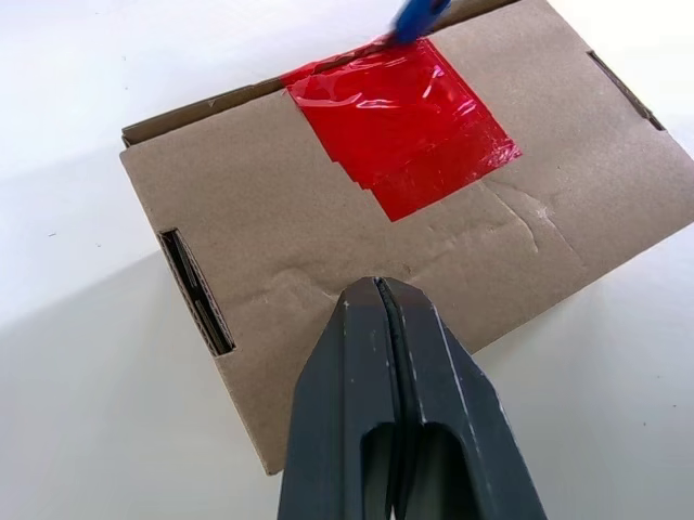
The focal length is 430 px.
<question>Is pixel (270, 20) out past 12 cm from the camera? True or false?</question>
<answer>True</answer>
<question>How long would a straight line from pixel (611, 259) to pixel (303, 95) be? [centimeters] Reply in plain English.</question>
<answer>About 9.6 cm, straight-line.</answer>
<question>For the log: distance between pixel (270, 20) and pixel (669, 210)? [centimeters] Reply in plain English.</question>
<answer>Looks like 19.0 cm.</answer>
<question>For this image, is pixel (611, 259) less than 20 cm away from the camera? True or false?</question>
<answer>True</answer>
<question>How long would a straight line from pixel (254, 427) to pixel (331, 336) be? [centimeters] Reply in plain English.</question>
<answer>That's roughly 3.3 cm.</answer>
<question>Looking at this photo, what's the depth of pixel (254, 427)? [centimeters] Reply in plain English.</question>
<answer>That's 9.1 cm.</answer>
